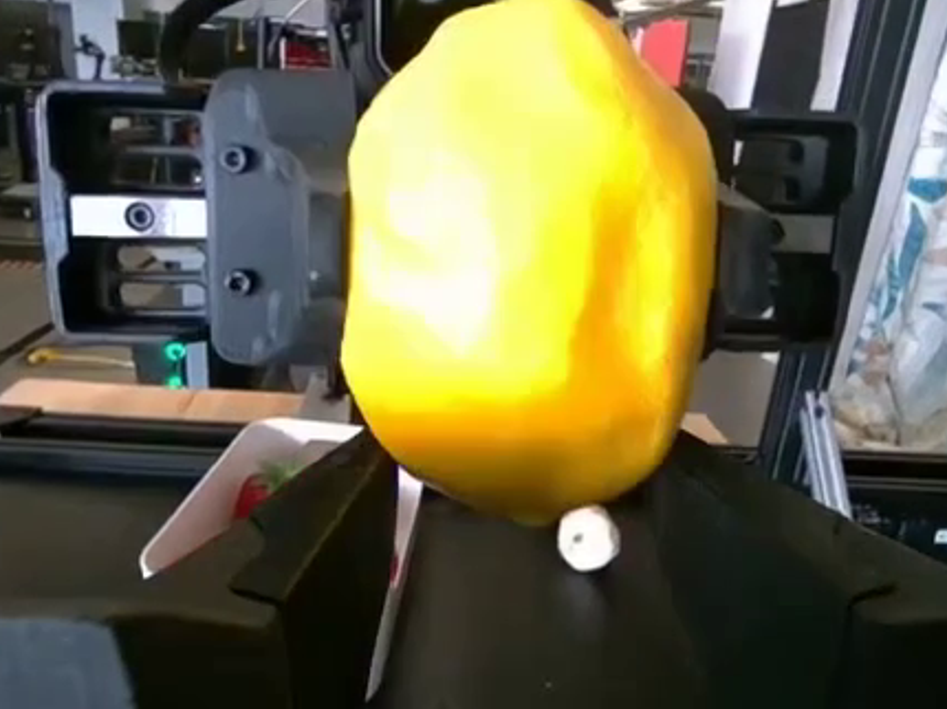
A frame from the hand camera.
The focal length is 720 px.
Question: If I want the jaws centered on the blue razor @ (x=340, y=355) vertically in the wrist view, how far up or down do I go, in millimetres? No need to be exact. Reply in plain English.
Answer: I don't see a blue razor.

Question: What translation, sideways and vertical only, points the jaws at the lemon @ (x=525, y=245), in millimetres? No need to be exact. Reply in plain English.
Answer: Adjust 3 millimetres left and 38 millimetres up.

